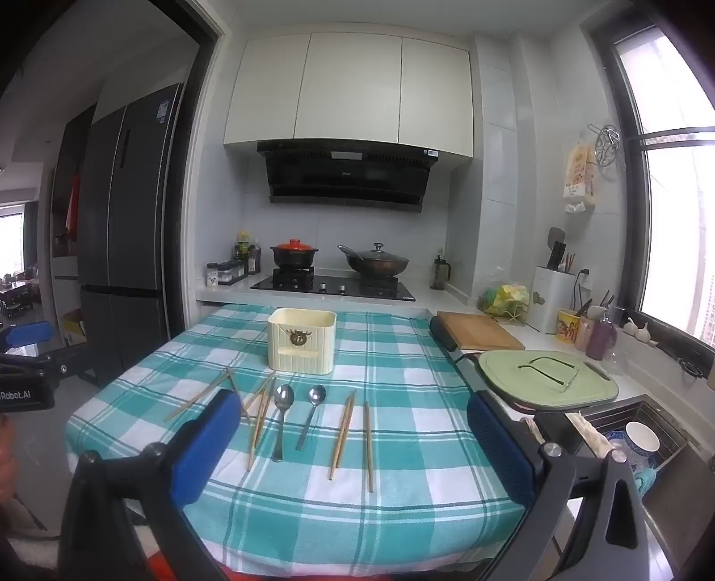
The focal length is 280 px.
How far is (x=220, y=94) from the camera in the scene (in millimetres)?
912

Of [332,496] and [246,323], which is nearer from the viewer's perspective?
[332,496]

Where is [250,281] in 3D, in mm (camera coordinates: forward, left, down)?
(1335, 520, -140)

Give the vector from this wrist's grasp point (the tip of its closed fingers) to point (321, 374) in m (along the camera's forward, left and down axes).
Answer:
(0.518, 0.077, 0.120)

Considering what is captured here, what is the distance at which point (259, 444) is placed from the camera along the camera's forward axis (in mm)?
397

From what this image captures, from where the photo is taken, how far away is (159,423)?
1.257 feet

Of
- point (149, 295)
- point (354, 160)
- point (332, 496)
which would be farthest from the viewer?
point (354, 160)

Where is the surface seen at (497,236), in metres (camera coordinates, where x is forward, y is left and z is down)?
(1.089, -0.652, -0.329)

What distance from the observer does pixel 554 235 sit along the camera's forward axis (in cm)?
88.7

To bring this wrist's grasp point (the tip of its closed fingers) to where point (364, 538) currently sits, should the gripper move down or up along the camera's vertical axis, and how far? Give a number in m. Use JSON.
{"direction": "down", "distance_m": 0.250}

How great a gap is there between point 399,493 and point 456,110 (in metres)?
1.51

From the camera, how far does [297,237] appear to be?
159.6 cm

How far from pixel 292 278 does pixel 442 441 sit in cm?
108.8

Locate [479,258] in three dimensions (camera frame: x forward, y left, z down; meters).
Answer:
(1.122, -0.567, -0.226)

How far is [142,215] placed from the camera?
0.95 metres

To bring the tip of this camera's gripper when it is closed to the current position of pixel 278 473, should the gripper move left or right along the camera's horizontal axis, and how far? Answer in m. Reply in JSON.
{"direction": "left", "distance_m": 0.111}

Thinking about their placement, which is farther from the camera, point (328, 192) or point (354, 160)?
point (328, 192)

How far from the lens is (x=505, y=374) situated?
1.731 feet

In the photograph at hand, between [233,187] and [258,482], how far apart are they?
147.5 cm

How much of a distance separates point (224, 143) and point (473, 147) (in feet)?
4.09

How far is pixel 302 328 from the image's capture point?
2.014 ft

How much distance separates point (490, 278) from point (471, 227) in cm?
26.3

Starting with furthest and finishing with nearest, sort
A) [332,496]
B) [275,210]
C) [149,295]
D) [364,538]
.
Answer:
[275,210]
[149,295]
[332,496]
[364,538]

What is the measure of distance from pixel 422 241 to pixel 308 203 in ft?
2.35

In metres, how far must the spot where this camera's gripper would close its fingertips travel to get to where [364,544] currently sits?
0.28

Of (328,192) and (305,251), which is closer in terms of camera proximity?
(305,251)

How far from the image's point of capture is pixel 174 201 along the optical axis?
0.93 m
